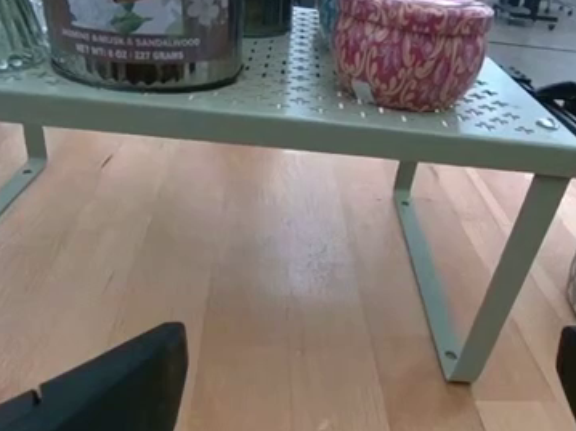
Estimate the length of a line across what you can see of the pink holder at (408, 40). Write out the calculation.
Real span ≈ 5.7 cm
Edges: (334, 38), (482, 57)
Span in the image = √((482 − 334)² + (57 − 38)²) = 149 px
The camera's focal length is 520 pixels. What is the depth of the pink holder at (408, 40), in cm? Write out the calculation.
Distance = focal length × real span ÷ span in the image = 520 × 5.7 ÷ 149 = 19.9 cm
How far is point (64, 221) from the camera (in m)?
0.34
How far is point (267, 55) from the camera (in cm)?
24.4
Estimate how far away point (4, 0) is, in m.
0.20
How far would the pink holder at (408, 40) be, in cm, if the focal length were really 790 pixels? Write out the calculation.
Distance = focal length × real span ÷ span in the image = 790 × 5.7 ÷ 149 = 30.2 cm
